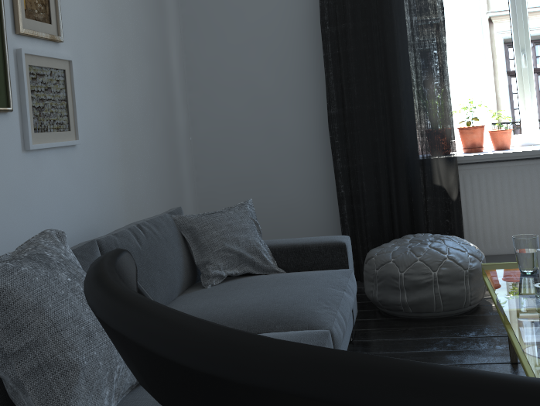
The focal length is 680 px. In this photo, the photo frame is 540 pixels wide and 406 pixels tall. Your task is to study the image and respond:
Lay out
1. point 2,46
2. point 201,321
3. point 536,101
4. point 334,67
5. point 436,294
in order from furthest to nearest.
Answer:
point 536,101 > point 334,67 > point 436,294 > point 2,46 > point 201,321

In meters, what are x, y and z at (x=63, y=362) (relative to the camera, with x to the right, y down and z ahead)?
(-0.48, 0.37, 1.65)

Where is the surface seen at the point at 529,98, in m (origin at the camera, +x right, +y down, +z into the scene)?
(1.82, -0.73, 4.71)

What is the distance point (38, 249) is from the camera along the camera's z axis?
1.89 metres

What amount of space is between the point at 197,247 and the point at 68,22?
1.21 m

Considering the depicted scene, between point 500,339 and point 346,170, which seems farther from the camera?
point 346,170

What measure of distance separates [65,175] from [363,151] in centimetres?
203

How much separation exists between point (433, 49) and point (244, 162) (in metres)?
1.47

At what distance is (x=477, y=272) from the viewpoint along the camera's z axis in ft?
11.9

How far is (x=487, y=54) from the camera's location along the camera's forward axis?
187 inches

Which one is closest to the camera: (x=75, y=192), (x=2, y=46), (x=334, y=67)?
(x=2, y=46)

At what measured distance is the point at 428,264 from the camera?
3568 mm

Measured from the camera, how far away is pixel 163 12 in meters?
4.34

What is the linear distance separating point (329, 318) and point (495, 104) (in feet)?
9.40

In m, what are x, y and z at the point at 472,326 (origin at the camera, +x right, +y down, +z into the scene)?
(0.99, 0.60, 3.44)

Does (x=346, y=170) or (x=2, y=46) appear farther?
(x=346, y=170)

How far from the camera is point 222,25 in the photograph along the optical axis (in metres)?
4.60

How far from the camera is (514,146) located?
4785 millimetres

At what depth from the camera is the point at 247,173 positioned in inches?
185

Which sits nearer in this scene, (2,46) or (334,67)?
(2,46)

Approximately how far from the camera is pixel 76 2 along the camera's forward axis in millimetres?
3172

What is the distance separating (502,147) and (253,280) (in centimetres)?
225
